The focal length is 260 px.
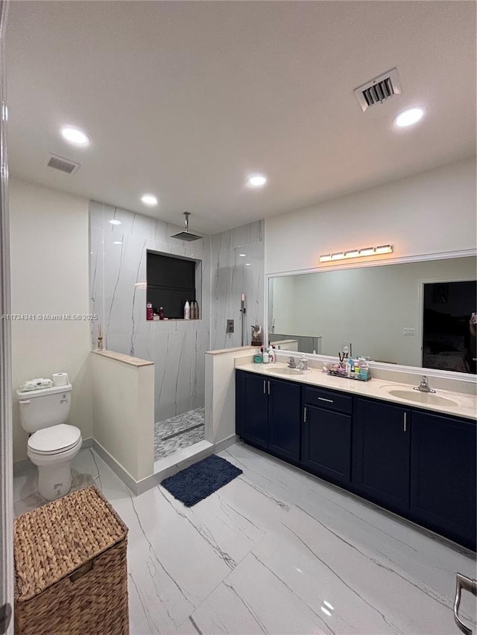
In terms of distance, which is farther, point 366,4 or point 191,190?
point 191,190

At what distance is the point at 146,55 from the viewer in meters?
1.23

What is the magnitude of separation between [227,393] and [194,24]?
8.93ft

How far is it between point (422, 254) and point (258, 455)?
7.92ft

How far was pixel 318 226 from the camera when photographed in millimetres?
2861

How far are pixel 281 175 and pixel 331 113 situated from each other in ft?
2.40

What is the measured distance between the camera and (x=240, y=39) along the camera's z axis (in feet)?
3.81

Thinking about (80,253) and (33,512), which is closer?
(33,512)

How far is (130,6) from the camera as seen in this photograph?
3.41 feet

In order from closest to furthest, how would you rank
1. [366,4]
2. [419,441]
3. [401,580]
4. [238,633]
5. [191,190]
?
[366,4]
[238,633]
[401,580]
[419,441]
[191,190]

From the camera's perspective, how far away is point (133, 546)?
64.8 inches

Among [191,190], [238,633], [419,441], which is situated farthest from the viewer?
[191,190]

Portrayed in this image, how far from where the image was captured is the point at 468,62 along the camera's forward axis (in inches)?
49.3

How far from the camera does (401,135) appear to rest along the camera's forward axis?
1.76 metres

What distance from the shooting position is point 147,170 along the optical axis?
2.19 meters

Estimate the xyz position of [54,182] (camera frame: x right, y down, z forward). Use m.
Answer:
(-1.68, -1.24, 2.40)

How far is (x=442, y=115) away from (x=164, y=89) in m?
1.63

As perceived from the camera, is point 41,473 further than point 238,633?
Yes

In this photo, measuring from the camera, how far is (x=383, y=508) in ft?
6.46

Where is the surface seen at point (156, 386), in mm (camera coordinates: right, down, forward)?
(-1076, 906, 3438)

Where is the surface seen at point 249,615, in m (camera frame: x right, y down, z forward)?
(0.05, 1.46, 1.29)

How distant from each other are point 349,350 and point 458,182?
63.6 inches

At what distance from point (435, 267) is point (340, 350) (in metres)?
1.09
